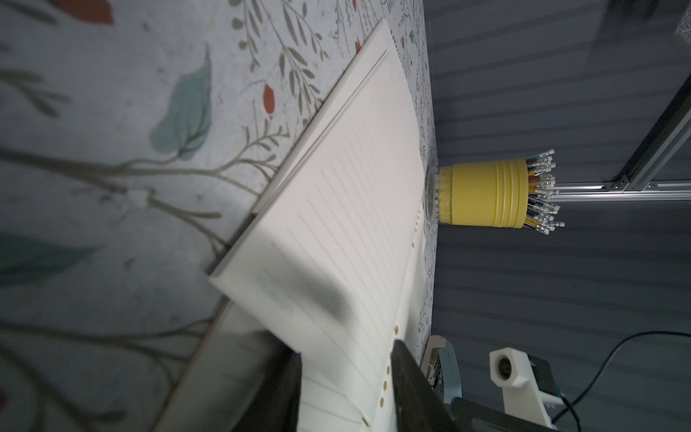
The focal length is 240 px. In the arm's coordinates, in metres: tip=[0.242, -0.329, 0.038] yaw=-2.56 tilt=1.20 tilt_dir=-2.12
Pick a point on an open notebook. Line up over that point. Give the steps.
Open notebook: pixel (348, 210)
Where the gripper would land: (318, 345)
Offset right in the picture ≈ 0.027 m
Offset up in the picture ≈ 0.052 m
Picture right, in the arm's axes = (cos(yaw), sin(yaw)) = (cos(-2.56), sin(-2.56)) = (-0.836, -0.549)
Picture up, in the arm's axes = (-sin(yaw), cos(yaw)) = (0.549, -0.836)
Move = offset right · picture right + offset up · picture up = 0.027 · (-0.836, -0.549) + 0.052 · (0.549, -0.836) = (0.006, -0.058) m
New position = tip + move = (0.242, -0.329) + (0.006, -0.058) = (0.248, -0.387) m
Distance to move = √(0.006² + (-0.058)²) = 0.058 m
Lined up before moving (within 0.02 m)? 0.058 ≥ 0.02, so no
